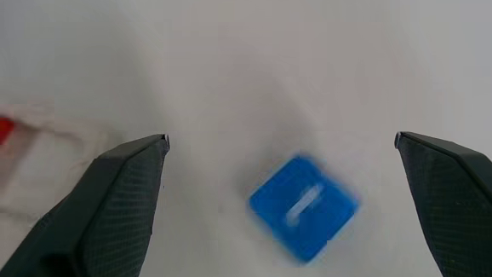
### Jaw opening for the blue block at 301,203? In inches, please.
1.2 in

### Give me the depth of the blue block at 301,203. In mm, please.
124 mm

